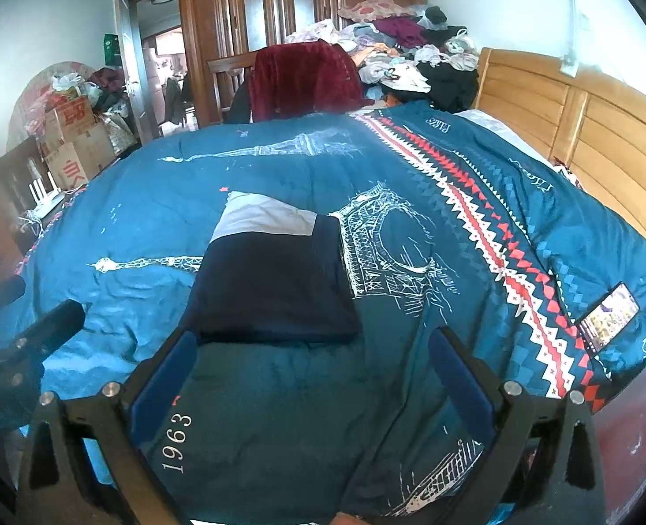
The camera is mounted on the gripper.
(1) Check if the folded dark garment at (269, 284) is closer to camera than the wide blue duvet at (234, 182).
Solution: Yes.
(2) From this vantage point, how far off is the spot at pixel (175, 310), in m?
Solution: 0.403m.
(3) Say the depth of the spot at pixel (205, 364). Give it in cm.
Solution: 33.4cm.
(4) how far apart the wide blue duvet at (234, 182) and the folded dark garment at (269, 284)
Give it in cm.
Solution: 43.8cm.
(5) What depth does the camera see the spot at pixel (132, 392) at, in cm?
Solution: 6.0cm.
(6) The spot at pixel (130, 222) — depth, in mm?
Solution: 592mm.
